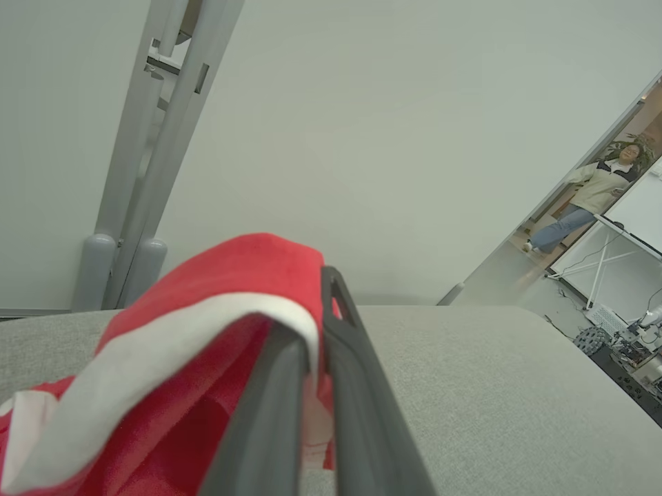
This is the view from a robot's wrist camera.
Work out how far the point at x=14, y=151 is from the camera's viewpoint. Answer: ~13.3 inches
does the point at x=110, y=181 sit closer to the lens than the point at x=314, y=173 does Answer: yep
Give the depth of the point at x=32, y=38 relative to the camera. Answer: ~11.3 inches
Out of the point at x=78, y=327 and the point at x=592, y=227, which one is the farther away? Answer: the point at x=592, y=227
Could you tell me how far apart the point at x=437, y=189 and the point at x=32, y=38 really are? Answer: ~26.9 inches
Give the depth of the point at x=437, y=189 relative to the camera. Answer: ~29.0 inches
